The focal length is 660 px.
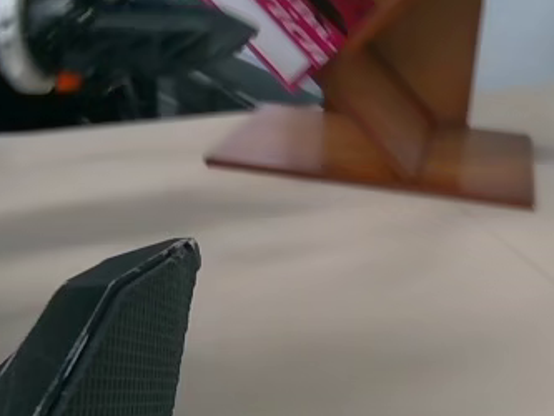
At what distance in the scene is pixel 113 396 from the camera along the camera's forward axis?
0.245 ft

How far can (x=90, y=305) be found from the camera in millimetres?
78

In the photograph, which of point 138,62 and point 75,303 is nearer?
point 75,303

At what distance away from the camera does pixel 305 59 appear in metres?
0.49

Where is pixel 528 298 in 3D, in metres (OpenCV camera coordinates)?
(0.167, 0.061, 0.422)

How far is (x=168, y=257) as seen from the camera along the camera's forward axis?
0.10m

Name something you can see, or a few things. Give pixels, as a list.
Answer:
- bookshelf (418, 60)

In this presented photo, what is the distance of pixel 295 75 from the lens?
0.50 metres

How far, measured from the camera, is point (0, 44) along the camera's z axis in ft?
1.18

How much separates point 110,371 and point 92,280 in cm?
1.4

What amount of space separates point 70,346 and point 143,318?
1.3 centimetres

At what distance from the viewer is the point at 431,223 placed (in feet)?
1.69

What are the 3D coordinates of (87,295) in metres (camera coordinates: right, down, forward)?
(-0.022, 0.010, 0.080)

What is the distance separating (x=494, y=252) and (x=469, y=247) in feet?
0.06

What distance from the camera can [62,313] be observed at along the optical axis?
7.8 cm

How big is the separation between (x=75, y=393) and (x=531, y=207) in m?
0.52
